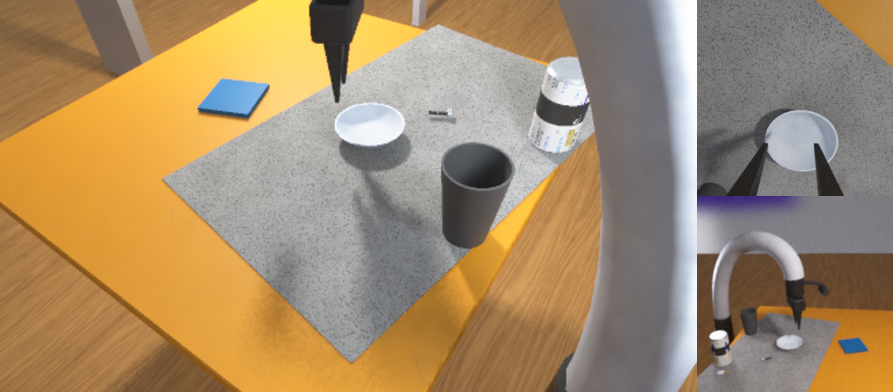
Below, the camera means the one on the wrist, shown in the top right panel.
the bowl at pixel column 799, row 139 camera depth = 25.8 cm
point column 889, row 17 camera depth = 19.7 cm
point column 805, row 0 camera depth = 19.6 cm
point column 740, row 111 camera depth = 25.3 cm
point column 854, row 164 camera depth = 27.2 cm
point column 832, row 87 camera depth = 22.9 cm
